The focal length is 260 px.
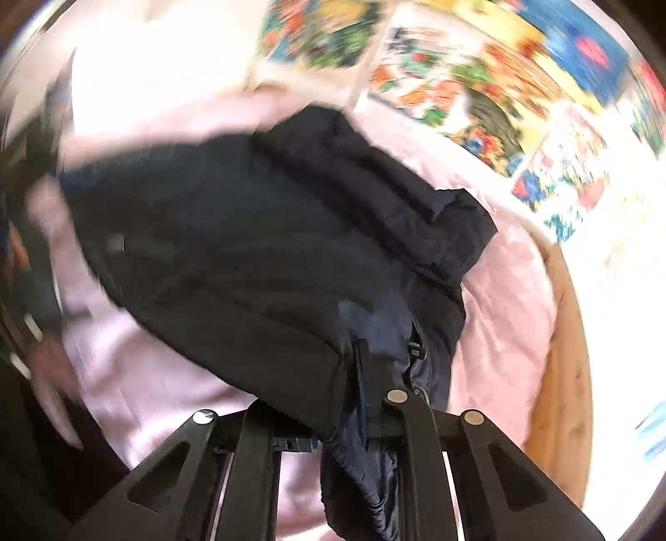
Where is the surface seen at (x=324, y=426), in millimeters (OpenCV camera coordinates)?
(-3, 45, 70)

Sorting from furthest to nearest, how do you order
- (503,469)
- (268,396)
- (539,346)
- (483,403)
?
(539,346), (483,403), (268,396), (503,469)

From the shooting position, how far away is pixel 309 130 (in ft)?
1.488

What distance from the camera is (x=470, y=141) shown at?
59.5 cm

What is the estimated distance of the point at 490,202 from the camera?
647 millimetres

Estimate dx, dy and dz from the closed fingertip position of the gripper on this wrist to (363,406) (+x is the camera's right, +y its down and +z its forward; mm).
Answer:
(8, 3, -56)

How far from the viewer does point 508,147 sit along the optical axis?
1.746 ft

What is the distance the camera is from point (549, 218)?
0.562m

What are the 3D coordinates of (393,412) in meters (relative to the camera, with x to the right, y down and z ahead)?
(0.018, 0.041, 0.070)

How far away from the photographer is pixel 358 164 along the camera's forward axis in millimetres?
422

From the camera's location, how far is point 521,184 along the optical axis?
57.0cm

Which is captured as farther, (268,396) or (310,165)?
(310,165)

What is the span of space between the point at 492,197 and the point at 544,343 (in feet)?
1.583

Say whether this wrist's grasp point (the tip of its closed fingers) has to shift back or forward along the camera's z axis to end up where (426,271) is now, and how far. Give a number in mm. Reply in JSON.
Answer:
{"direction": "forward", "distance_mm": 249}

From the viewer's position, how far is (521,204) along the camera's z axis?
60.3 cm

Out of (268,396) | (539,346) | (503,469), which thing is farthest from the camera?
(539,346)

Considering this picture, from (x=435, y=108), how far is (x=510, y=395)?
2.435ft

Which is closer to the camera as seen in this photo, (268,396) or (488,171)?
(268,396)

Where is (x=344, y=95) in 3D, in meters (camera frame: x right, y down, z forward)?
(0.030, -0.626, 0.709)

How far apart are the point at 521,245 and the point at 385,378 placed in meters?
0.592

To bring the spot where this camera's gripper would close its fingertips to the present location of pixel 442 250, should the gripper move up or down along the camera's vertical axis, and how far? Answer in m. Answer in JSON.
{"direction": "up", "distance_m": 0.084}

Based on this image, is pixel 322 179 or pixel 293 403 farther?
pixel 322 179

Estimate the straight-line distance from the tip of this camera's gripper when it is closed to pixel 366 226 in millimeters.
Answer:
287

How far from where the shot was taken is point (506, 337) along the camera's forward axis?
0.361 meters

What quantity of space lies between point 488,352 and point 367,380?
1.173 ft

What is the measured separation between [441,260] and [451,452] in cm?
35.7

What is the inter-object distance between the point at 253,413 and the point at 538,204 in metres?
0.846
